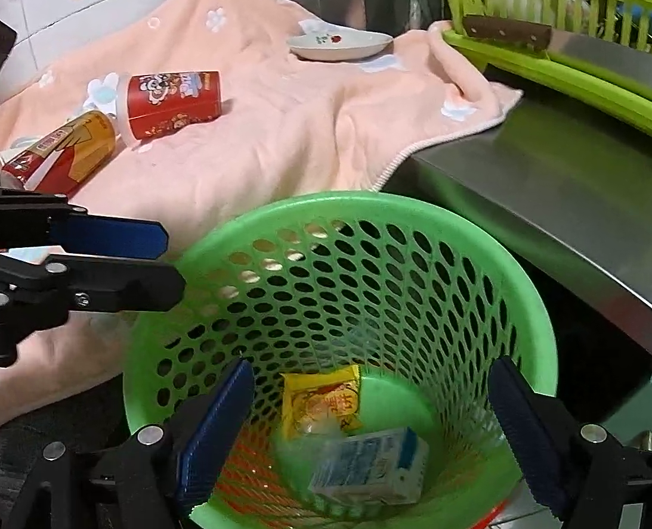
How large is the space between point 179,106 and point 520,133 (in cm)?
35.3

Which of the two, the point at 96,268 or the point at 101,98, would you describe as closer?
the point at 96,268

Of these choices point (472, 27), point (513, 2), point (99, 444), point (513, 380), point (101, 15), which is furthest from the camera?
point (101, 15)

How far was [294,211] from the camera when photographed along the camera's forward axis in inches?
11.98

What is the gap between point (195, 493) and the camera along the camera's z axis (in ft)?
0.213

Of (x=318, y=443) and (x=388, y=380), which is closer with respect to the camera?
(x=318, y=443)

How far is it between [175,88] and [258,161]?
152 millimetres

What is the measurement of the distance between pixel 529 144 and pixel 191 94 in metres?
0.346

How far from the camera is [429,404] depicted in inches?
15.06

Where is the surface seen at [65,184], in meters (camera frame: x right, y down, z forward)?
(-0.274, -0.081, 0.305)

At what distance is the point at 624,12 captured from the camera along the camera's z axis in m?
0.197

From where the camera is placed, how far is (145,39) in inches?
21.22

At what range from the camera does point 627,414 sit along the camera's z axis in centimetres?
18.7

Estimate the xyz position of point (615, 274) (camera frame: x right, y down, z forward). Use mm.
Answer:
(174, 6, 172)

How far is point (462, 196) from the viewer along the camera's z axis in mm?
259

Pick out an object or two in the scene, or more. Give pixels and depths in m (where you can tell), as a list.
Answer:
- lime dish rack (596, 39): 0.233 m
- peach towel (274, 111): 0.364 m
- small dish (341, 45)
- steel worktop (578, 194): 0.229 m

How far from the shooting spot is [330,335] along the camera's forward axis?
0.396m

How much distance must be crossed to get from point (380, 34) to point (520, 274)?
1.846 feet
